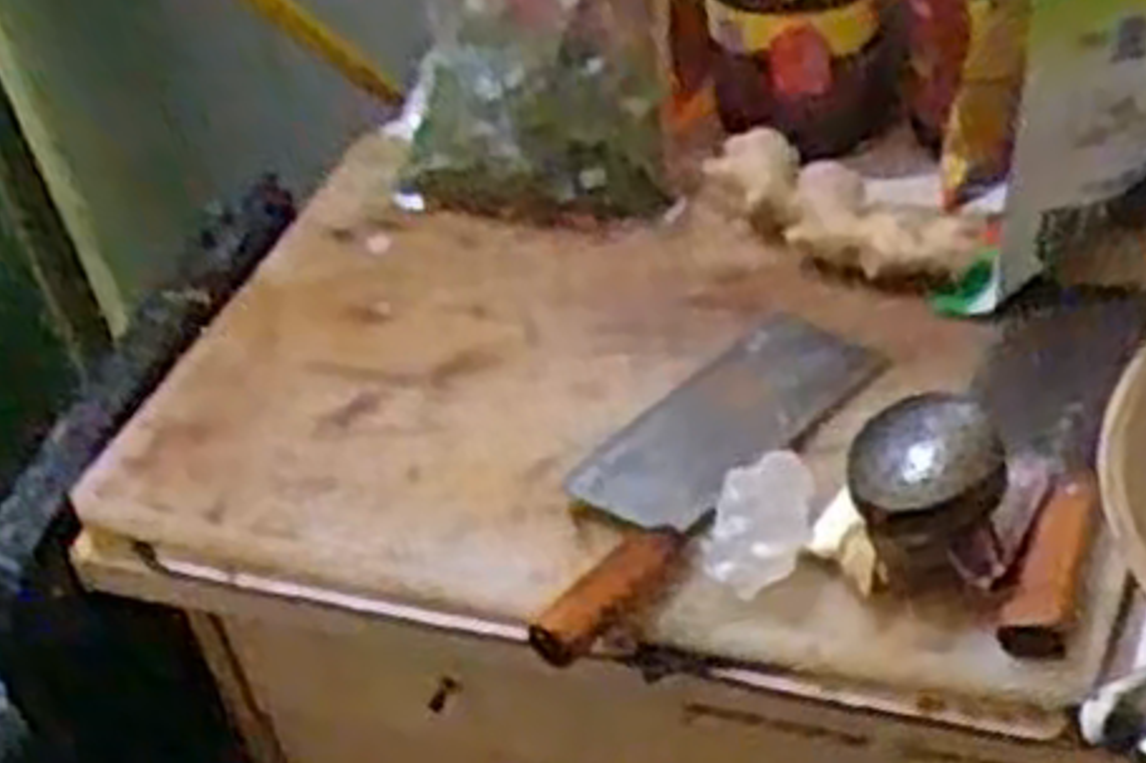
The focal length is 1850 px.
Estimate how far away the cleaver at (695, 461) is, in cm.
93.5
